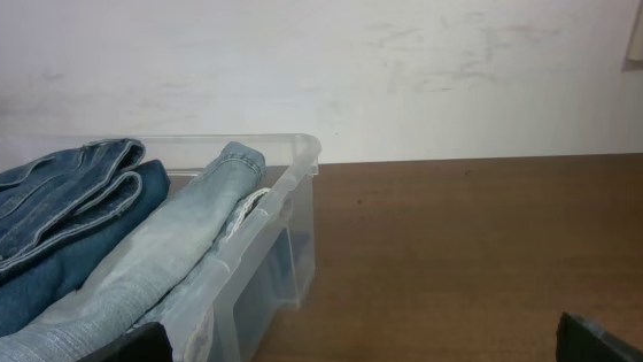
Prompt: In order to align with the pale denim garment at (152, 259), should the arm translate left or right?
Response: The side of the gripper that the pale denim garment at (152, 259) is on is the left.

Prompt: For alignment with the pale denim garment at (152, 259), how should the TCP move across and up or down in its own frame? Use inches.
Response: Aligning the claw with the pale denim garment at (152, 259) in the tool frame takes 4.9 inches to the left and 2.3 inches down.

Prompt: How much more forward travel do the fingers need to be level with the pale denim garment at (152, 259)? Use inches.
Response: The remaining forward travel before the fingers are even with the pale denim garment at (152, 259) is 5.0 inches.

